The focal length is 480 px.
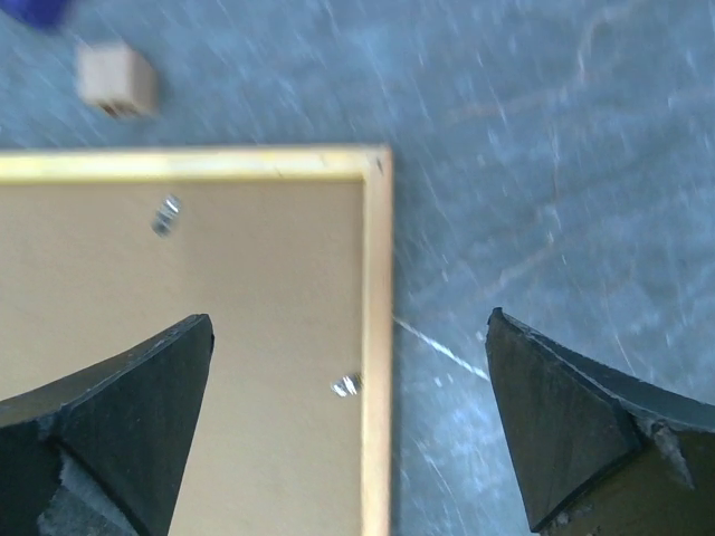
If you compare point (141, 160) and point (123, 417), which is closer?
point (123, 417)

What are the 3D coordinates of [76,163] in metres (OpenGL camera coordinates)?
(-0.166, 0.062, -0.282)

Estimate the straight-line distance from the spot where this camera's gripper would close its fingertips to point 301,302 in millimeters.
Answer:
137

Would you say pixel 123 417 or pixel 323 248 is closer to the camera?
pixel 123 417

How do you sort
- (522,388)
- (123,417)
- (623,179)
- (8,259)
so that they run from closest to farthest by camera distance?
(123,417) → (522,388) → (623,179) → (8,259)

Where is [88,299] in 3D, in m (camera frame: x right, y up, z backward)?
(-0.164, -0.019, -0.291)

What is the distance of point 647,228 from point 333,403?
0.204 meters

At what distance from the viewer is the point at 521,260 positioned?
275 mm

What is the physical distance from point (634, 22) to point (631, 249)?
0.129m

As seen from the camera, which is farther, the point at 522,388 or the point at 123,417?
the point at 522,388

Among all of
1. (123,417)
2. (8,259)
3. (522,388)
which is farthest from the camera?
(8,259)

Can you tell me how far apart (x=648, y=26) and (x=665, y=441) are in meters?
0.291

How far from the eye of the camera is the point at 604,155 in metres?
0.273

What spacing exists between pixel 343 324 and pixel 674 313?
0.185m

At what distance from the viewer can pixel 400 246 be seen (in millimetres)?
280

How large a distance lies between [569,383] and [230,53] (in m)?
0.275

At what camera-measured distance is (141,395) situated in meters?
0.098

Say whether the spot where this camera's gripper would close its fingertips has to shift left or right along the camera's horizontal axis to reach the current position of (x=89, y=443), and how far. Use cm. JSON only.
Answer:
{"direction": "left", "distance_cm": 4.2}

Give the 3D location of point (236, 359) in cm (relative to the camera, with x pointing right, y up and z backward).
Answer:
(-7.2, -5.4, -28.5)

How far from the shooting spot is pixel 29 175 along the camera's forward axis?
28.5 centimetres

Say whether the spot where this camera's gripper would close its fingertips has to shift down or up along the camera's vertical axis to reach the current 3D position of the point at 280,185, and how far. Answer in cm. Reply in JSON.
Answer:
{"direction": "up", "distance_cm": 6.6}

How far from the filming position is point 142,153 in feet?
0.930

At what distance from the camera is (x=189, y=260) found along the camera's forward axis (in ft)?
0.944

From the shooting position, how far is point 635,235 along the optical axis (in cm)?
27.1

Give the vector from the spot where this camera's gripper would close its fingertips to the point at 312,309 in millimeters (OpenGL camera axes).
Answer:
(-23, -7, -133)

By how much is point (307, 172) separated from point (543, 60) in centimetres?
15.0

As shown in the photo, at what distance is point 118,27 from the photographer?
29.4cm
